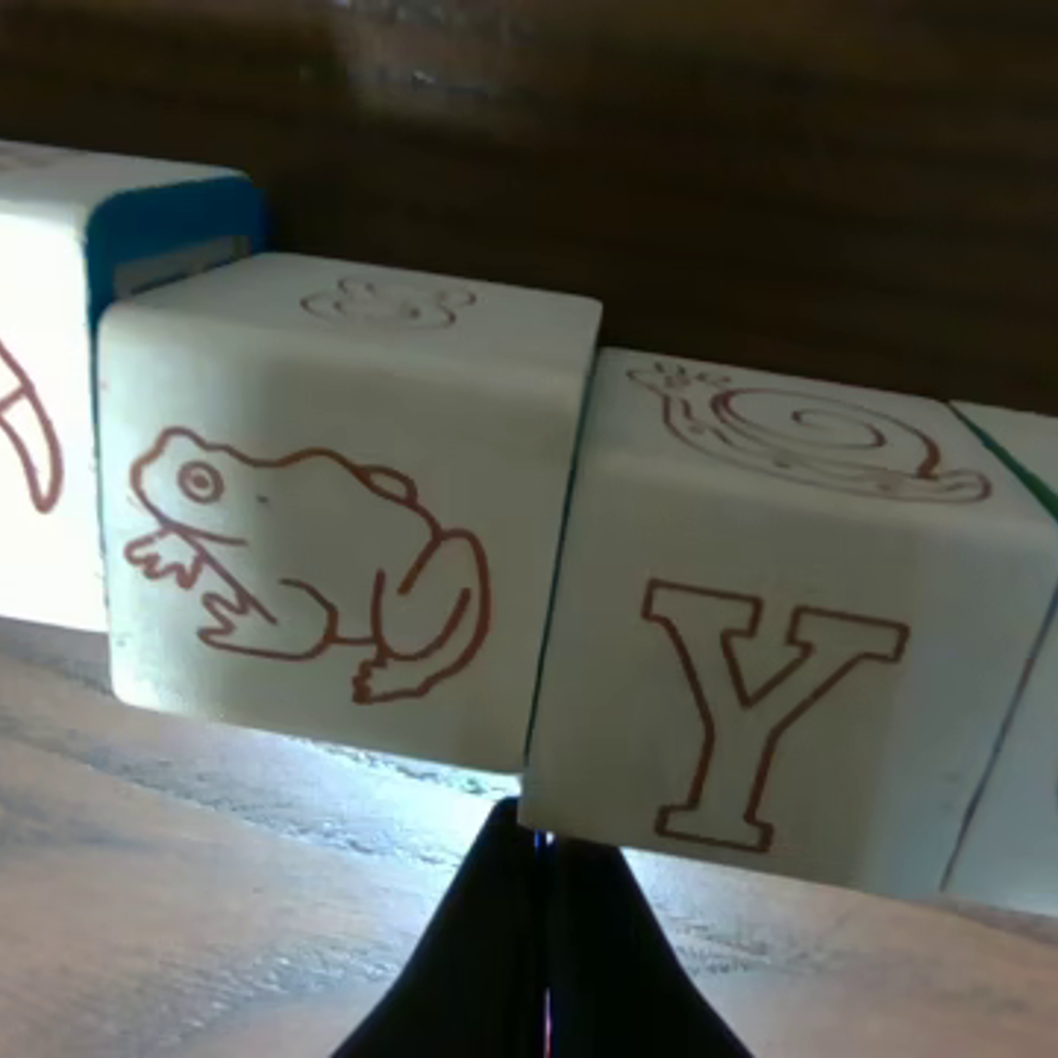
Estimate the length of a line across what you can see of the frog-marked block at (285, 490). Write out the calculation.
Real span ≈ 2.9 cm
Opposite edges: (103, 459), (555, 537)
Span in pixels = √((555 - 103)² + (537 - 459)²) = 459 px
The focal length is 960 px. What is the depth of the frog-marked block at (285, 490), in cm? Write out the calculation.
Distance from the camera = focal length · real span / span in pixels = 960 · 2.9 / 459 = 6.1 cm
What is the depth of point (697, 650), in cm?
6.1
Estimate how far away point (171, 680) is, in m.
0.067
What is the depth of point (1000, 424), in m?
0.076
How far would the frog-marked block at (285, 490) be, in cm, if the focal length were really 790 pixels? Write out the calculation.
Distance from the camera = focal length · real span / span in pixels = 790 · 2.9 / 459 = 5.0 cm
